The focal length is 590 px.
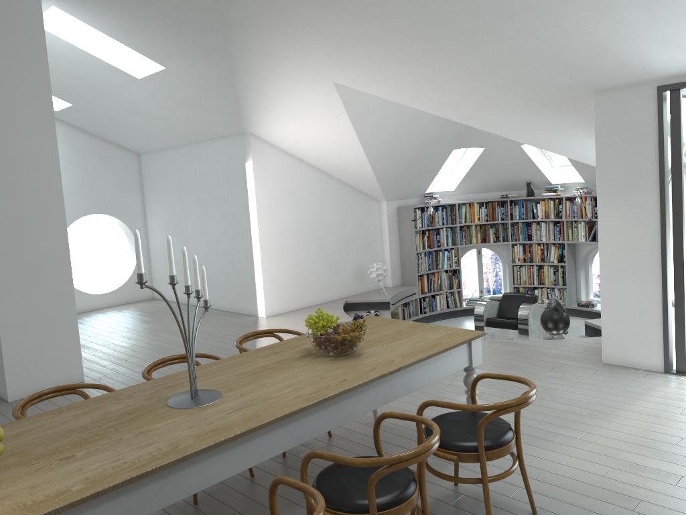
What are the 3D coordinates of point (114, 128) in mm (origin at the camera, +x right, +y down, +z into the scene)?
(-3623, -1766, 9433)

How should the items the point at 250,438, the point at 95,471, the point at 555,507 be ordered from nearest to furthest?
1. the point at 95,471
2. the point at 250,438
3. the point at 555,507

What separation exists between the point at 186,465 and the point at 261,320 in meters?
5.98

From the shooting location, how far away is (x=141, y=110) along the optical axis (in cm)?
836

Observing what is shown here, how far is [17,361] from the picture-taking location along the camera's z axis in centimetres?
560

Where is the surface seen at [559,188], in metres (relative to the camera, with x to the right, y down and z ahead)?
(3.68, -0.87, 10.07)

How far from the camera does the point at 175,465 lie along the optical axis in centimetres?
229

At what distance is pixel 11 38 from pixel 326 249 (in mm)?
5124

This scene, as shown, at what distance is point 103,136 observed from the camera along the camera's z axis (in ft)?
32.9

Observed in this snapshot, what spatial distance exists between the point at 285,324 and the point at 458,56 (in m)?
4.28

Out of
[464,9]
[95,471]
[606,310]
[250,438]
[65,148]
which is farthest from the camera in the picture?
[65,148]

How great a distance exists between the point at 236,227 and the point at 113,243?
1003 cm

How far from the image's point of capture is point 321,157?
8609mm

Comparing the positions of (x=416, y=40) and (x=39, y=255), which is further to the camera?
(x=39, y=255)

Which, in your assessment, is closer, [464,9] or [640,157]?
[464,9]

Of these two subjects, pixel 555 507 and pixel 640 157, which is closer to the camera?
pixel 555 507

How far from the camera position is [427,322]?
1031cm

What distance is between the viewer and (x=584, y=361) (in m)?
5.51

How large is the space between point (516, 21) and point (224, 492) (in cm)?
389

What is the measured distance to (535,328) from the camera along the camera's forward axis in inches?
327

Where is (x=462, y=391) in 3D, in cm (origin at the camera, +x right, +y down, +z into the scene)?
(100, 127, 498)

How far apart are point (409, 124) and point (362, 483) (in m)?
5.95

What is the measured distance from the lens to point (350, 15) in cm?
493
